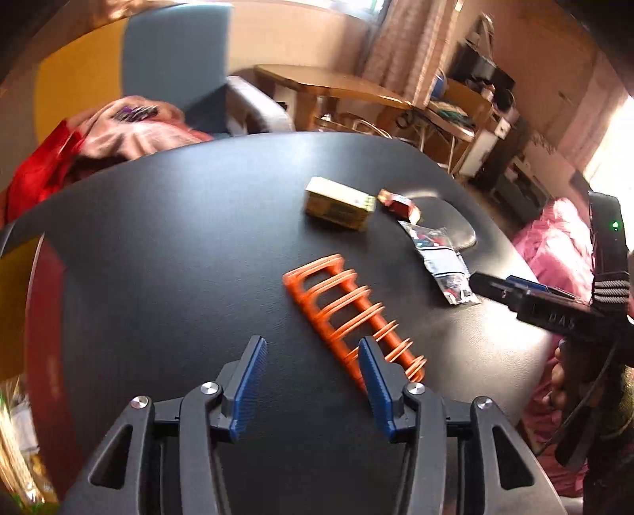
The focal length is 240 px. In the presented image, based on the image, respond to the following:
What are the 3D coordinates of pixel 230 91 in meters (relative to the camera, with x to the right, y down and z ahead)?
(-0.263, -0.604, 0.591)

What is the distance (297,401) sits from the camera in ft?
0.52

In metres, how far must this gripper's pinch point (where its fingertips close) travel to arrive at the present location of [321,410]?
0.07

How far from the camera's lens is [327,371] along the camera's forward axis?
0.17 meters

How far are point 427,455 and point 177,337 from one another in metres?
0.18

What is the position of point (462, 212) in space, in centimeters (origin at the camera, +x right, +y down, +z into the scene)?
(27.0, -11.7, 36.6)

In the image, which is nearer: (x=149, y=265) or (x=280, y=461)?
(x=280, y=461)

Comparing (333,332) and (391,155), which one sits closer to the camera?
(333,332)

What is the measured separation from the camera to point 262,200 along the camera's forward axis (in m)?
0.27

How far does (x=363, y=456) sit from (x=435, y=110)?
62.30 inches

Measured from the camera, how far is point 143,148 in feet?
1.12

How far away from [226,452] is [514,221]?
2504 millimetres

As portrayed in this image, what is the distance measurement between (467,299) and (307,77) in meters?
0.90

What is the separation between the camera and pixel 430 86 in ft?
3.08

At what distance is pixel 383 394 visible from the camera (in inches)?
3.00

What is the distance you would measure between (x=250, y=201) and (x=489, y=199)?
2293mm

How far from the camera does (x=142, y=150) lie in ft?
1.12

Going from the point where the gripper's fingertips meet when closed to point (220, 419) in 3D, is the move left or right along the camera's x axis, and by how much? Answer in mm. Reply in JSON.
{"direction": "left", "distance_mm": 29}

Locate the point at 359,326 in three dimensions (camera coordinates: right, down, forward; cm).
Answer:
(4.0, 4.2, 20.2)

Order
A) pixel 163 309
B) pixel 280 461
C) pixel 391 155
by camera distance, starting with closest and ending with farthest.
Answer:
pixel 280 461 → pixel 163 309 → pixel 391 155

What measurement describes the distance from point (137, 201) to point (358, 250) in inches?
10.70

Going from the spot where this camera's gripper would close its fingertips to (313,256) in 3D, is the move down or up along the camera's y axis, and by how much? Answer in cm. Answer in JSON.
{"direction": "up", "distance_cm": 5.5}

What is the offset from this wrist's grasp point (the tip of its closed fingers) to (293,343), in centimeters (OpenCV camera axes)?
(-1.4, 1.7, 5.3)

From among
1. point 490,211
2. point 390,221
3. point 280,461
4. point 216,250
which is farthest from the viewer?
point 490,211

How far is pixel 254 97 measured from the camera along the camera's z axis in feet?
1.67

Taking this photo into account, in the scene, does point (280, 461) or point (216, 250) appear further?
point (216, 250)

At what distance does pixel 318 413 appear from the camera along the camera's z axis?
6.13 inches
